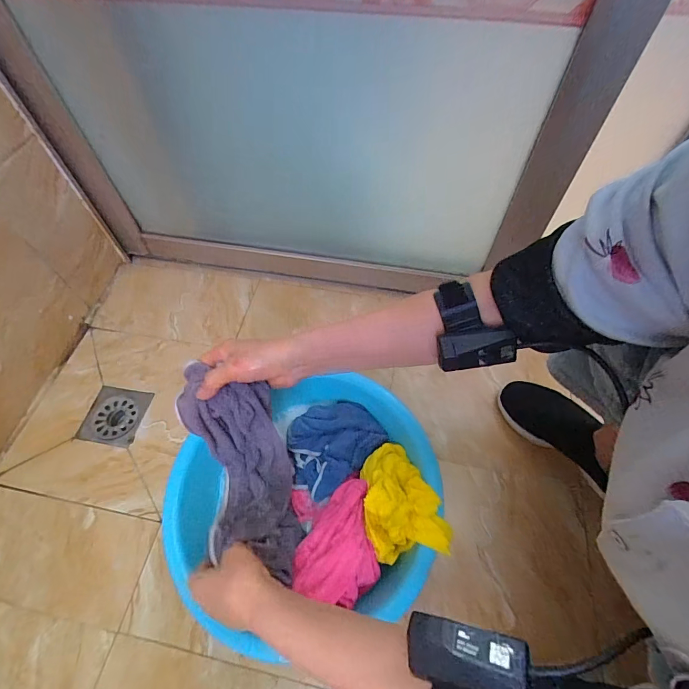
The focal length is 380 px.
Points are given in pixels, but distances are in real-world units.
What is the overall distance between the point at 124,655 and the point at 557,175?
0.818m

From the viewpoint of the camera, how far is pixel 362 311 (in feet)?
2.497

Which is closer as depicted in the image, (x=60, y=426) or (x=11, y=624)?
(x=11, y=624)

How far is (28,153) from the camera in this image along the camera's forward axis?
0.595 metres

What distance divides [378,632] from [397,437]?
274 millimetres

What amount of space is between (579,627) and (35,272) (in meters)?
0.944

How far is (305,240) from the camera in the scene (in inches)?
28.79

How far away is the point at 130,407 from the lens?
674 mm

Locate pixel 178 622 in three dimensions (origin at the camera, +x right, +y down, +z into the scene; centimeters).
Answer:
(-21.6, 36.1, 49.8)

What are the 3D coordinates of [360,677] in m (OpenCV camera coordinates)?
(0.011, 0.229, 0.264)

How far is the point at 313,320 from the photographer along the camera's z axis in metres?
0.756

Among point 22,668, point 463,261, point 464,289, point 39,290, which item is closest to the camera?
point 464,289

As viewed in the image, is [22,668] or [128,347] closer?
[22,668]

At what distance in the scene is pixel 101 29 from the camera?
0.478m

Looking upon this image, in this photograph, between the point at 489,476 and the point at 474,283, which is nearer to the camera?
the point at 474,283

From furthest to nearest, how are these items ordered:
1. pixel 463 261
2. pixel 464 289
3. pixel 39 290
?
pixel 463 261 > pixel 39 290 > pixel 464 289

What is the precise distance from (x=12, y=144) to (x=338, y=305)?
564 mm

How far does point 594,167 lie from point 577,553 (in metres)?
0.516

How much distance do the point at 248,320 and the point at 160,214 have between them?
0.815ft

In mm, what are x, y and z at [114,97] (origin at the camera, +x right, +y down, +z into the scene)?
(-322, -346, 539)

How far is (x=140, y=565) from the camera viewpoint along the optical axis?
1.757ft

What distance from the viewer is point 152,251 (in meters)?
0.800

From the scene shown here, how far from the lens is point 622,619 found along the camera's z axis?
474mm
